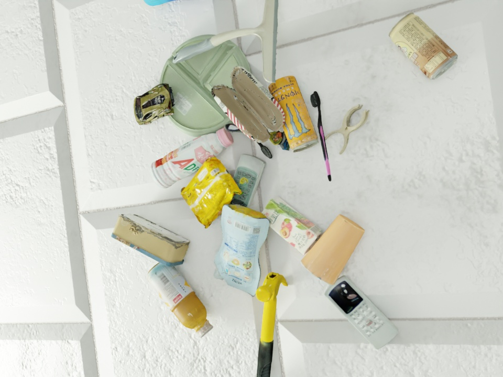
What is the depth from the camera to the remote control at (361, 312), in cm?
94.0
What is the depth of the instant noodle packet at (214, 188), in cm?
104.4
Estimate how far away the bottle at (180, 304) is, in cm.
108.7
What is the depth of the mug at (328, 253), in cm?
93.4
